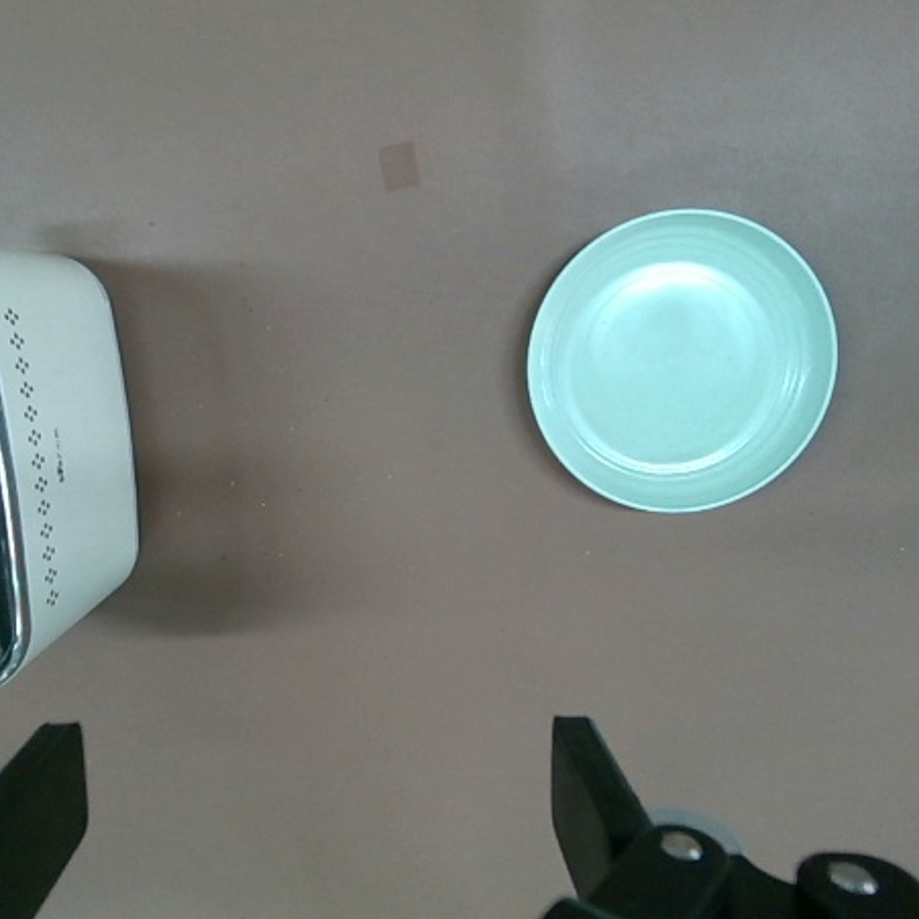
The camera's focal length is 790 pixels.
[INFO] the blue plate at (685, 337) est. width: 201 millimeters
